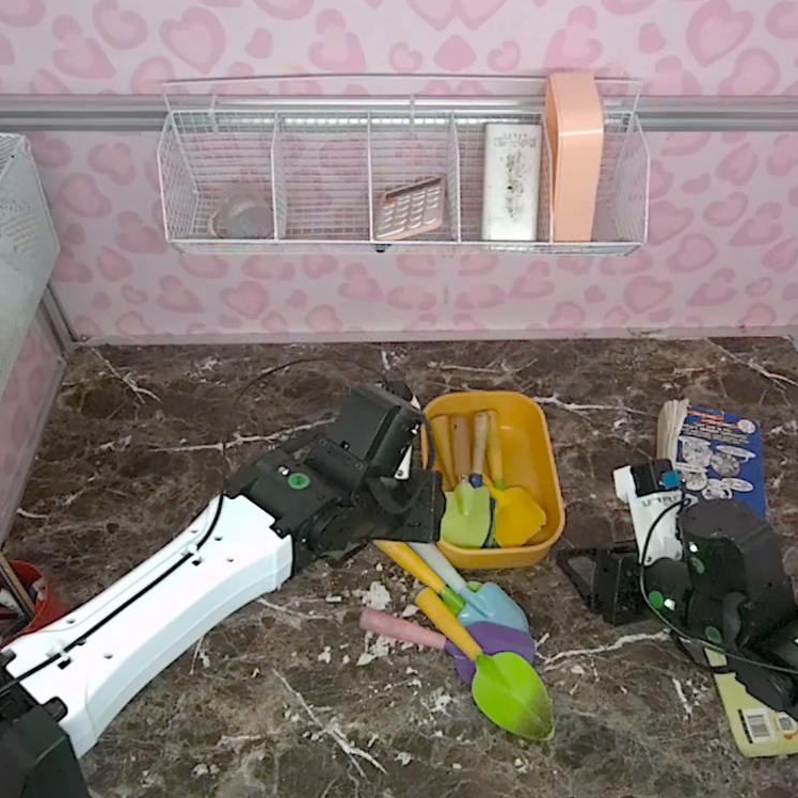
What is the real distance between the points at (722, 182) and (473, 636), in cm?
68.4
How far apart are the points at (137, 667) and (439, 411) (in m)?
0.649
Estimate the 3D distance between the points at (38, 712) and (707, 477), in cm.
85.2
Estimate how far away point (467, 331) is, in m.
1.262
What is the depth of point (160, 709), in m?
0.876
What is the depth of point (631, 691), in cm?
88.9
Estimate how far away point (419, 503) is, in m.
0.717
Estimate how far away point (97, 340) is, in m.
1.269
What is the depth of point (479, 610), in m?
0.929
